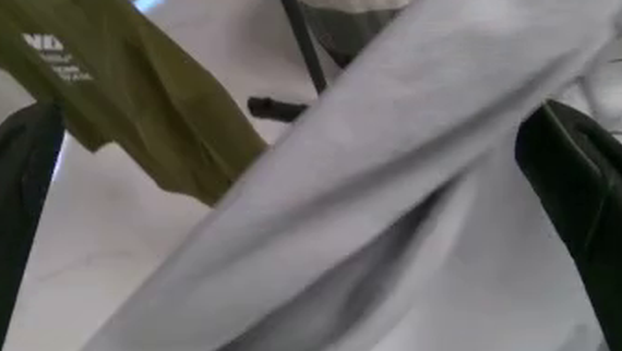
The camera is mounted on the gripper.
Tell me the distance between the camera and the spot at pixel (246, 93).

about 4.6 feet

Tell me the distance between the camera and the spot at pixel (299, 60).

about 4.7 feet

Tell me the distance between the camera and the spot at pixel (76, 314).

about 4.1 feet

